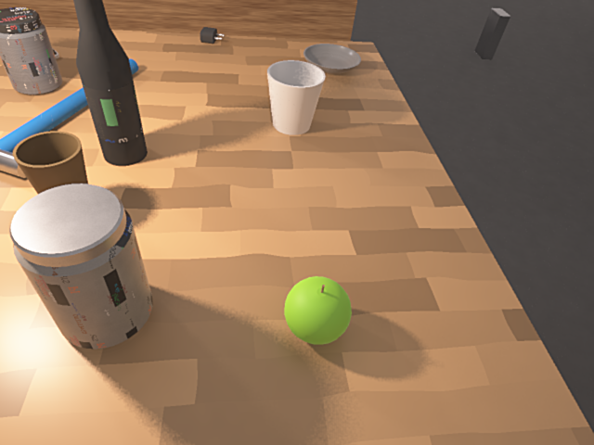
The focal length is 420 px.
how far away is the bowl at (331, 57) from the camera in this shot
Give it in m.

~0.885 meters.

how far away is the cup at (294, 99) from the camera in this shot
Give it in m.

~0.620 meters.

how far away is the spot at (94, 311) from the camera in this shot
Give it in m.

~0.348 meters.

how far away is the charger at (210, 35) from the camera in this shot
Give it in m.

~0.875 meters.

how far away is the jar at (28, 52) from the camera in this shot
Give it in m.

~0.638 meters.

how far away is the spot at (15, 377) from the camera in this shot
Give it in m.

~0.368 meters.

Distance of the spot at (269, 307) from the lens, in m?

~0.443 meters.

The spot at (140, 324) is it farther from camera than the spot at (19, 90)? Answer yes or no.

No.

